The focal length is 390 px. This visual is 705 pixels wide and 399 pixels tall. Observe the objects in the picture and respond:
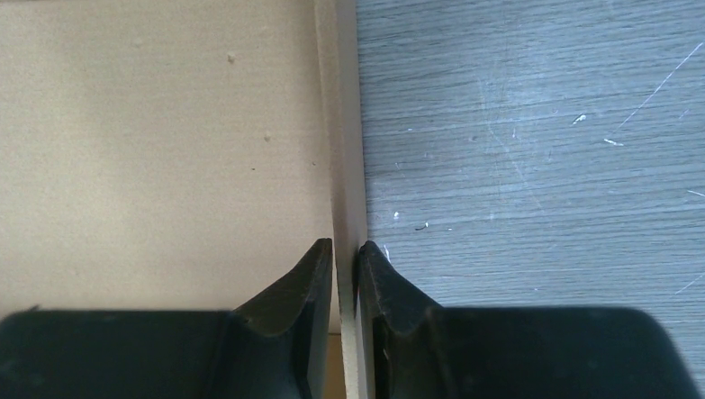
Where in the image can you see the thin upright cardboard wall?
(339, 115)

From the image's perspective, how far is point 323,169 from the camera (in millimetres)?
175

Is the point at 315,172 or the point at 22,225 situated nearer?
the point at 315,172

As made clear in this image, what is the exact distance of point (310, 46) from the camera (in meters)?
0.153

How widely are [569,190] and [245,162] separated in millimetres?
144

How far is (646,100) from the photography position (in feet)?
0.494

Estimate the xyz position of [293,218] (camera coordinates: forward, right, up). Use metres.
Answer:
(0.187, -0.028, -0.009)

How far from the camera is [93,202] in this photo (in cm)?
19.5

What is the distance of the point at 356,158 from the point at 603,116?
100 millimetres

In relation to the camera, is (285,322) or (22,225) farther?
(22,225)

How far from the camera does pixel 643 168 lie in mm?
162

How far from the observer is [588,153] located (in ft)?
0.531

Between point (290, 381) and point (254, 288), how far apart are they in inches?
6.19

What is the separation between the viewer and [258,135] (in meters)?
0.171

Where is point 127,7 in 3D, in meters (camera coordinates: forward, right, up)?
(0.153, -0.090, 0.076)

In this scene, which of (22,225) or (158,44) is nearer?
(158,44)

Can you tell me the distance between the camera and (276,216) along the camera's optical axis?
0.188 m
